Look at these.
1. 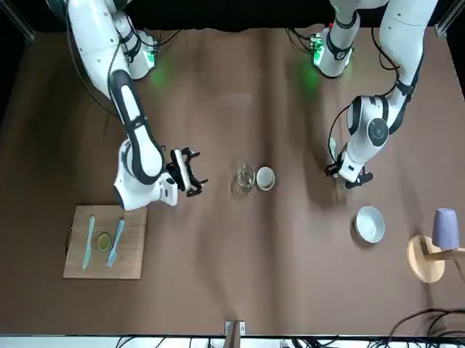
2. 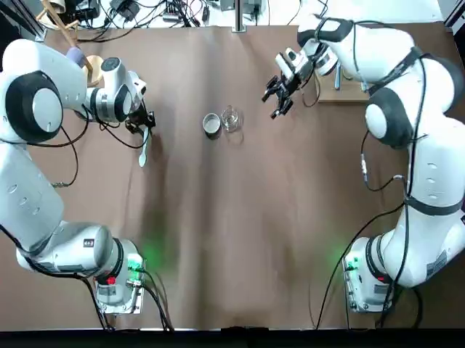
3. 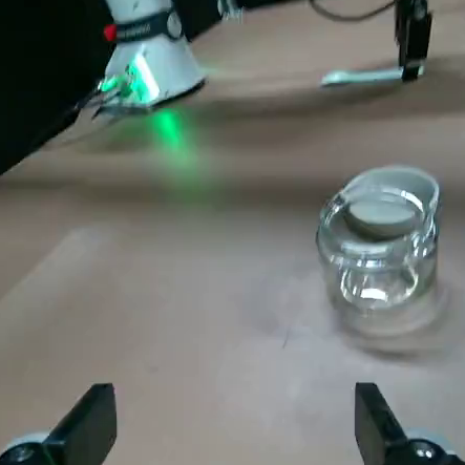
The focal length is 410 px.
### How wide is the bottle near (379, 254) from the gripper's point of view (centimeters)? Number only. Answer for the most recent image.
8.6

